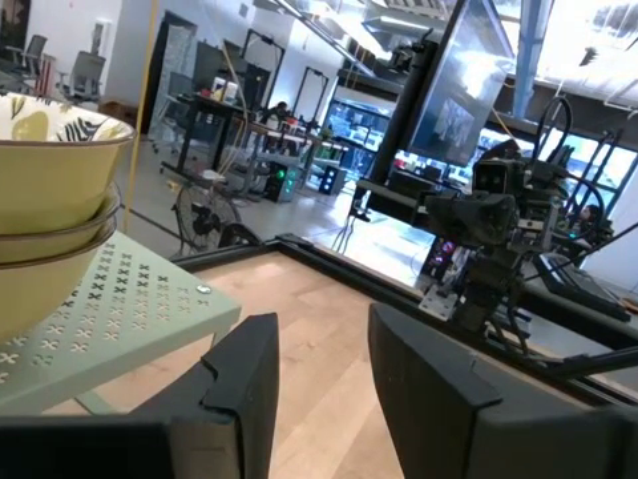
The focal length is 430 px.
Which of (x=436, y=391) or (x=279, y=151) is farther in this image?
(x=279, y=151)

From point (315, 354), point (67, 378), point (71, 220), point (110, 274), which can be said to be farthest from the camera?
point (315, 354)

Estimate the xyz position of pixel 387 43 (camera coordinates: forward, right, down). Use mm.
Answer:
(4571, 701, -2042)

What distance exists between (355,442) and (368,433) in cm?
2.4

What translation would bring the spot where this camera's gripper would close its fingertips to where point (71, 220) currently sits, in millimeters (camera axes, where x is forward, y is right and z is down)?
(10, -73, -26)

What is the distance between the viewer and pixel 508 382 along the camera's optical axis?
6.8 cm

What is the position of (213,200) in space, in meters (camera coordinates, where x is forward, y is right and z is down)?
(2.564, -0.644, -0.237)

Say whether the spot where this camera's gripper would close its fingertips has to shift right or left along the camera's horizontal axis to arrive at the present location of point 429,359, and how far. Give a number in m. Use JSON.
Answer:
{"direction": "right", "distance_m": 0.019}

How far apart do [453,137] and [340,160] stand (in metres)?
3.42

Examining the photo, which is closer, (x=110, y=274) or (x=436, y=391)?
(x=436, y=391)

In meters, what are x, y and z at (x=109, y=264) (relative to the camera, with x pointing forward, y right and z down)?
(0.235, -0.120, 0.014)

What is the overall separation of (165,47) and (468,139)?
155.46 inches

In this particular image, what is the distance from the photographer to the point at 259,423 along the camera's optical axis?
74 mm

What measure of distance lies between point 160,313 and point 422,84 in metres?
1.03

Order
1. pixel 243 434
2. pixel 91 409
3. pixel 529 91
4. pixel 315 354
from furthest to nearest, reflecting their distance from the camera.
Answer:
pixel 529 91
pixel 315 354
pixel 91 409
pixel 243 434

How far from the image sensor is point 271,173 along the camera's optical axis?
4528mm

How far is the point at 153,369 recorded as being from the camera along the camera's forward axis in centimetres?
37.3

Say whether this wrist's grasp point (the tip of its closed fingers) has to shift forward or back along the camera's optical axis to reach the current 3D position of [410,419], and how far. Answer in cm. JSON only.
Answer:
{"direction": "back", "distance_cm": 2.7}

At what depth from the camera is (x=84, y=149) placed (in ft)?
0.37

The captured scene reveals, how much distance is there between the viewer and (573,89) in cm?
443.7

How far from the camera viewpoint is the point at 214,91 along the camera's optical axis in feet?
13.60

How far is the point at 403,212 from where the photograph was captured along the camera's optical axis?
1.14 meters

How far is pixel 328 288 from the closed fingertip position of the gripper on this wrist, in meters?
0.63

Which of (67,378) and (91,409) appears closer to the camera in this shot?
(67,378)

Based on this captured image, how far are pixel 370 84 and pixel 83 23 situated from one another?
124.26 inches

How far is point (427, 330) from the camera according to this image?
90mm

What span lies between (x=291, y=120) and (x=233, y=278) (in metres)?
4.04
